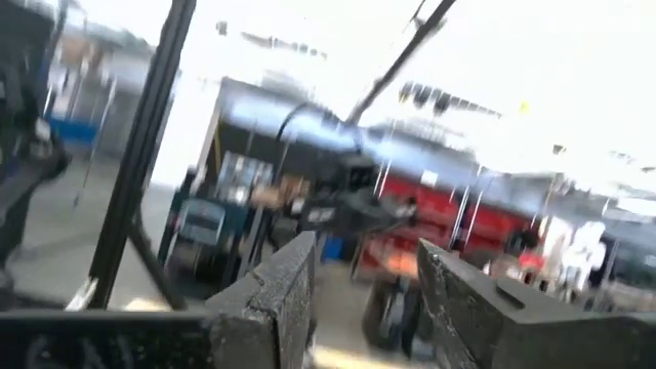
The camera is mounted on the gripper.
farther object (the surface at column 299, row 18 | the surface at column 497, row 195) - The surface at column 497, row 195.
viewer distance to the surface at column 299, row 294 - 8 cm.
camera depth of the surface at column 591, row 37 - 270 cm.
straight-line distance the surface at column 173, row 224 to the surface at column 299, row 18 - 248 cm.
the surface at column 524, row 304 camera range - 6 cm.
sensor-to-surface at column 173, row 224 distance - 256 cm.
